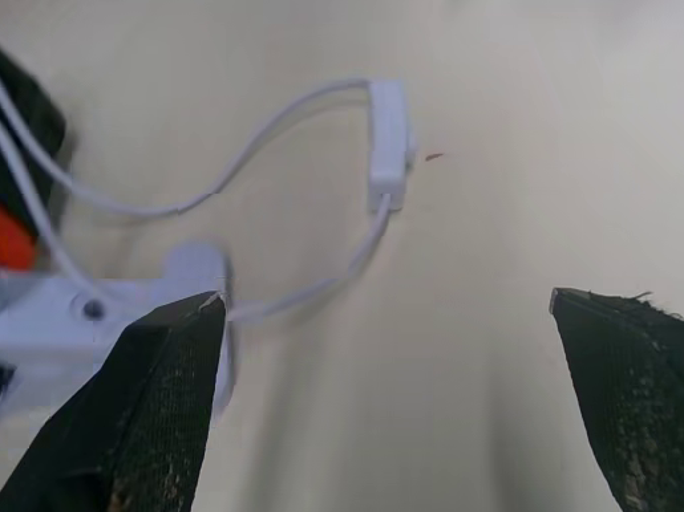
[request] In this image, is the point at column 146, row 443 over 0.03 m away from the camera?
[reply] yes
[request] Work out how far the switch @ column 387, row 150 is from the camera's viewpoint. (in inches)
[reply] Around 8.3 in.
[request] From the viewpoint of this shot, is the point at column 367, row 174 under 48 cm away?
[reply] yes
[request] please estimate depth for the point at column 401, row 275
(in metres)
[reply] Roughly 0.192 m.
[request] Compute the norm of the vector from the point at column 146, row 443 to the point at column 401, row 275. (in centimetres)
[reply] The distance is about 13.6 cm.
